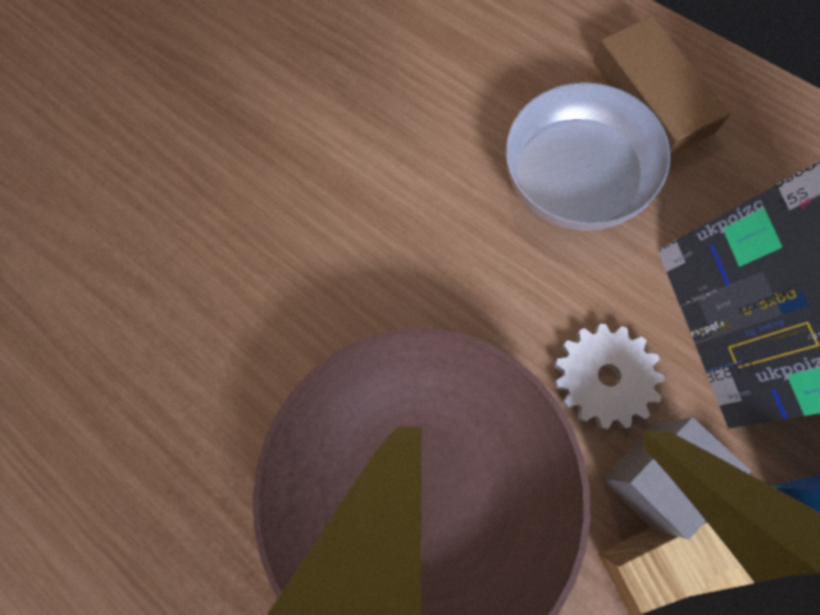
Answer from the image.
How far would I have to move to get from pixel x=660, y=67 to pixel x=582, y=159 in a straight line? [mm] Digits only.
72
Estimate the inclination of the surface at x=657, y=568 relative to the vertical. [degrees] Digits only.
90
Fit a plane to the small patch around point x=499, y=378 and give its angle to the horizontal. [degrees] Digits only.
55
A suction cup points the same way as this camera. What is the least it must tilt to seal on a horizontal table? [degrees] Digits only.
16
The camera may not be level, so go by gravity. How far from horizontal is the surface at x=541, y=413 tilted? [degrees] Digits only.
60
